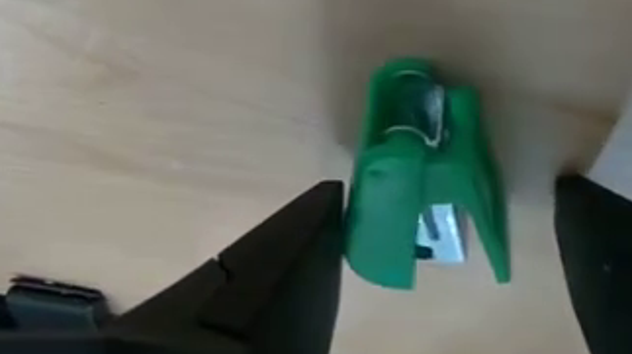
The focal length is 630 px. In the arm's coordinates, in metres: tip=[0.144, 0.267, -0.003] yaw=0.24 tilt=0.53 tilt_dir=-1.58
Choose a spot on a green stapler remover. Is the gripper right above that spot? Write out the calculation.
Green stapler remover: at (425, 204)
Going straight down, the gripper lands at: (449, 200)
Gap right in the image ≈ -0.004 m
Gap up in the image ≈ 0.017 m
Image right, in the arm's axes = (cos(yaw), sin(yaw)) = (cos(0.24), sin(0.24)) = (0.971, 0.238)
Image up, in the arm's axes = (-sin(yaw), cos(yaw)) = (-0.238, 0.971)
Move = gap right × image right + gap up × image up = -0.004 × (0.971, 0.238) + 0.017 × (-0.238, 0.971) = (-0.008, 0.016) m
Target = tip + move = (0.144, 0.267) + (-0.008, 0.016) = (0.136, 0.283) m
Distance to move = √((-0.008)² + 0.016²) = 0.018 m
Lined up (within 0.02 m)? 0.018 < 0.02, so yes
